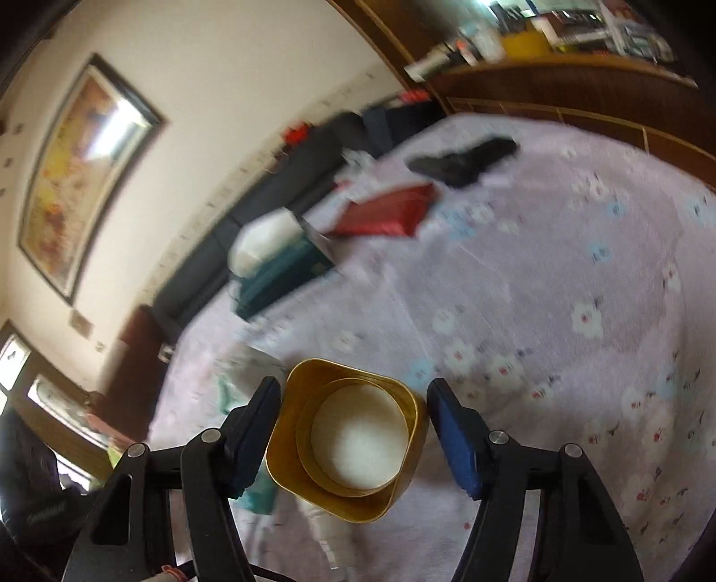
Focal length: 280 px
[request] camera to the yellow square box located at x=347, y=440 distance pls
Options: 55 mm | 80 mm | 115 mm | 166 mm
[reply] 115 mm
[request] Please verify whether the lens is less than 600 mm from point x=124, y=283.
Options: No | Yes
[reply] No
[request] At what distance from the camera does point x=509, y=278 appear?
Options: 178 mm | 354 mm | 90 mm
[reply] 178 mm
